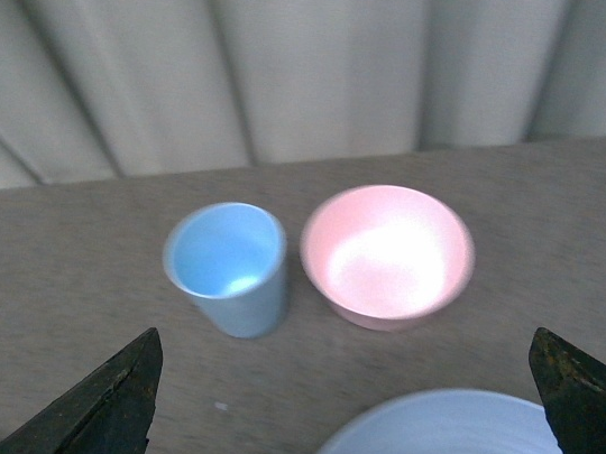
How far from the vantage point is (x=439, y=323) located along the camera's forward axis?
323mm

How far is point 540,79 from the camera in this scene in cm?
40.8

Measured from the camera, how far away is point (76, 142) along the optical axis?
16.68 inches

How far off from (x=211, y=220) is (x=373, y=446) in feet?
0.582

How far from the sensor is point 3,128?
394 millimetres

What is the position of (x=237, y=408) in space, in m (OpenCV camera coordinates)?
(-0.045, 0.124, 0.300)

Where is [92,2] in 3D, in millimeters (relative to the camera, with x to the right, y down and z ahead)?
(-143, -152, 304)

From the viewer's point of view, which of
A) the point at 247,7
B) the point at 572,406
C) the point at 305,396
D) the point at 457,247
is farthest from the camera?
the point at 247,7

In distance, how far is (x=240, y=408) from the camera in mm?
300

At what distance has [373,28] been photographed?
1.133 ft

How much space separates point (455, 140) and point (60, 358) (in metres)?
0.409

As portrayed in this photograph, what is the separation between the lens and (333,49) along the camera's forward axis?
35.9 cm

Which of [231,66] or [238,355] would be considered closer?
[238,355]

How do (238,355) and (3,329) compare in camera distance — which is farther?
(3,329)

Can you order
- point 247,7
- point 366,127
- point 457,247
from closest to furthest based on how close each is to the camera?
point 457,247
point 247,7
point 366,127

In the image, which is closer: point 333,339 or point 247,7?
point 333,339

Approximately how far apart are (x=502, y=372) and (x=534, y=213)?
6.06 inches

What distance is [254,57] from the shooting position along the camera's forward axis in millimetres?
380

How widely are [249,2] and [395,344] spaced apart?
27.7 centimetres

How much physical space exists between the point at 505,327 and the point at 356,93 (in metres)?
0.226

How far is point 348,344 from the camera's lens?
31.9cm

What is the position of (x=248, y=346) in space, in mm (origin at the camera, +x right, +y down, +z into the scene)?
(-40, 89, 329)

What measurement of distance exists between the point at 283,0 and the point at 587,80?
0.995 ft
